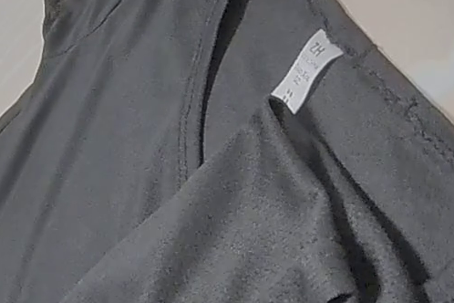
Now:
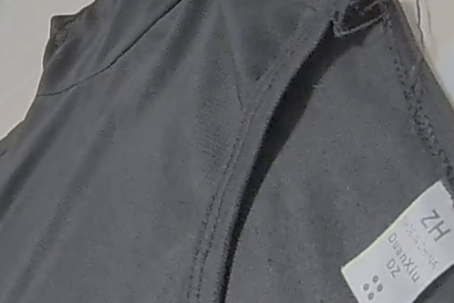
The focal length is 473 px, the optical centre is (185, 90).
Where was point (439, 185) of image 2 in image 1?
[321, 34]
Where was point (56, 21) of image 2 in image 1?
[49, 1]
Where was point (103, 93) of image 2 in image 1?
[99, 43]
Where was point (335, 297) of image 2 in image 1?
[267, 111]
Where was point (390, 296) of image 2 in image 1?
[297, 99]
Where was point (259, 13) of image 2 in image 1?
out of view
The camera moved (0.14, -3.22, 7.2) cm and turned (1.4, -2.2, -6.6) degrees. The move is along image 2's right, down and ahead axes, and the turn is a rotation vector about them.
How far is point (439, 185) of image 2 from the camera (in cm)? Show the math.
Match in image 1: (321, 34)
Lens distortion: too large to triangulate
Depth by eye ≈ 9.9 cm
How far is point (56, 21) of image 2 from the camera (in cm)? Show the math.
Match in image 1: (49, 1)
Lens distortion: small
Corrected for the turn = (49, 1) rotated by (-1.4, 2.2, 6.6) degrees = (79, 0)
Disparity in x = 79 - 56 = 23 px
Pixels from centre = 79 - 185 = -106 px
Depth = (focal length × move right - pixels from centre × move ahead) / disparity = (473 × 0.14 - (-106) × 7.2) / 23 = (66.22 - (-763.2)) / 23 = 829.42 / 23 = 36.1 cm
